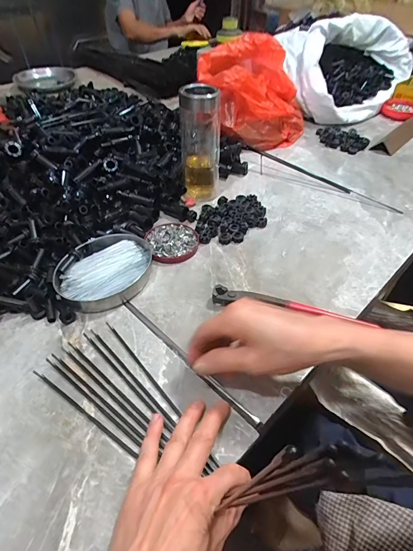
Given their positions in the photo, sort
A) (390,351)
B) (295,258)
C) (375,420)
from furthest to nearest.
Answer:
(375,420)
(295,258)
(390,351)

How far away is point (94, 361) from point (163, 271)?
15.9 centimetres

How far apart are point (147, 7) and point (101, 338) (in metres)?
1.433

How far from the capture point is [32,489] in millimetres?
291

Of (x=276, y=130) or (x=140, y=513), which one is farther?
(x=276, y=130)

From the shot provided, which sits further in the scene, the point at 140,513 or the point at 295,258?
the point at 295,258

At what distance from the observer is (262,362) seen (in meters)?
0.293

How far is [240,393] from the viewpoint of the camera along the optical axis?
0.353m

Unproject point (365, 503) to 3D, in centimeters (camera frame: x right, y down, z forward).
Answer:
(22.9, 32.7, 48.6)

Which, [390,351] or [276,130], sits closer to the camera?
[390,351]

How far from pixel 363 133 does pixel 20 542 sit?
39.34 inches

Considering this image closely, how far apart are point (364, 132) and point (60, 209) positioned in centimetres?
76.9

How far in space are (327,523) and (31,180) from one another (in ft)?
2.265

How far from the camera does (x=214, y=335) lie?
31.6 centimetres

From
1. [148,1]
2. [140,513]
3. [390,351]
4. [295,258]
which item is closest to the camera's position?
[140,513]

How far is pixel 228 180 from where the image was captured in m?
0.663

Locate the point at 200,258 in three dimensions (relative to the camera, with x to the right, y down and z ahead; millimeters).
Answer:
(-8, -26, 503)

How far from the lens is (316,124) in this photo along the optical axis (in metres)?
0.829

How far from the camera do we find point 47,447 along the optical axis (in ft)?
1.033

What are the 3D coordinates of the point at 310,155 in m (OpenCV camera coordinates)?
(0.223, -0.257, 0.723)

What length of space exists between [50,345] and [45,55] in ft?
6.035

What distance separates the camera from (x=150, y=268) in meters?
0.485

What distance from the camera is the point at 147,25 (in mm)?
1317
